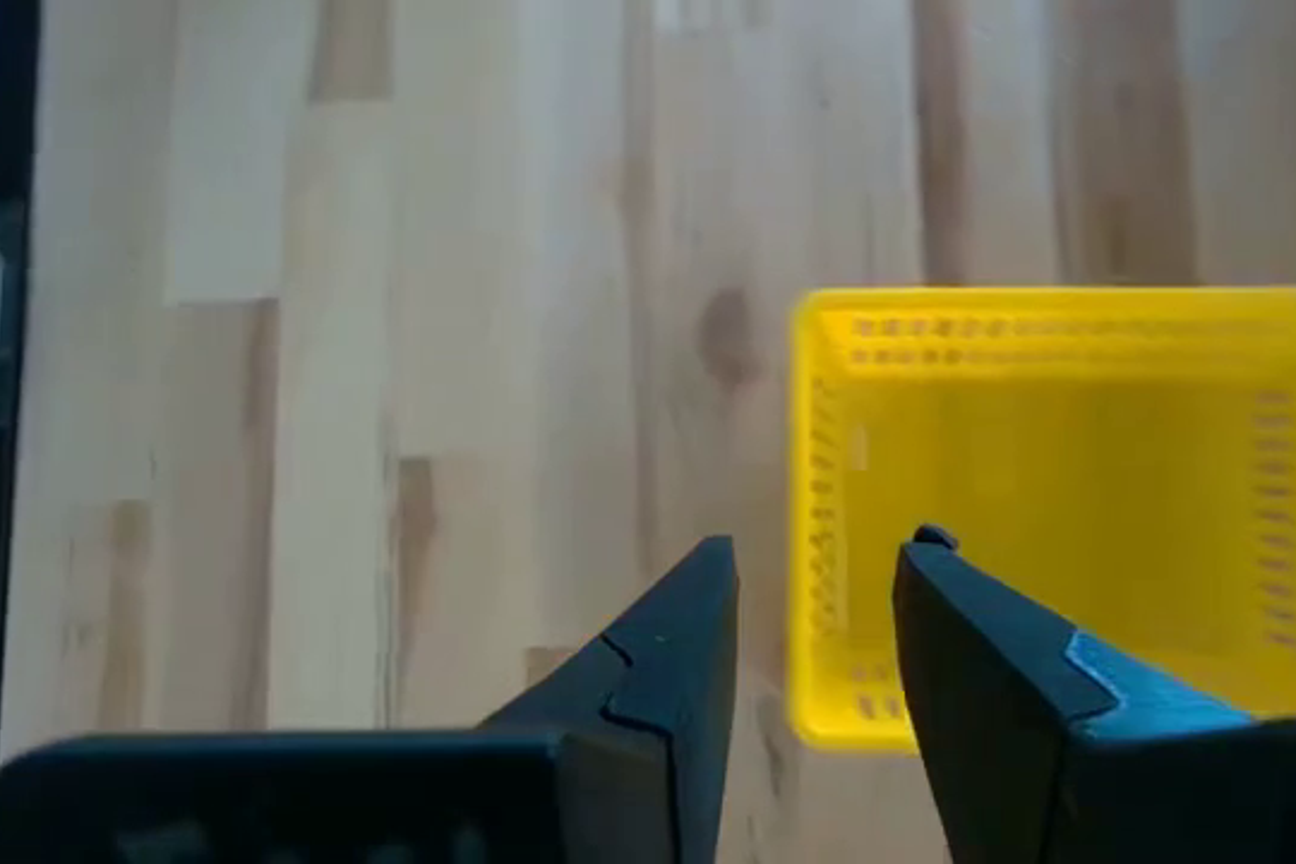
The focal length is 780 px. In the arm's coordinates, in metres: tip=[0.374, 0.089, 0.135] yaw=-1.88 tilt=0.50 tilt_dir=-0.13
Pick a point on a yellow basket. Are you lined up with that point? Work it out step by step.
Yellow basket: at (1155, 440)
Where the gripper would land: (821, 552)
Offset right in the image ≈ 0.104 m
Offset up in the image ≈ 0.034 m
Image right, in the arm's axes = (cos(yaw), sin(yaw)) = (cos(-1.88), sin(-1.88)) = (-0.304, -0.953)
Image up, in the arm's axes = (-sin(yaw), cos(yaw)) = (0.953, -0.304)
Move = offset right × image right + offset up × image up = 0.104 × (-0.304, -0.953) + 0.034 × (0.953, -0.304) = (0.001, -0.109) m
Goal = tip + move = (0.374, 0.089) + (0.001, -0.109) = (0.375, -0.020) m
Length of the move = √(0.001² + (-0.109)²) = 0.109 m
Lined up (within 0.02 m)? 0.109 ≥ 0.02, so no
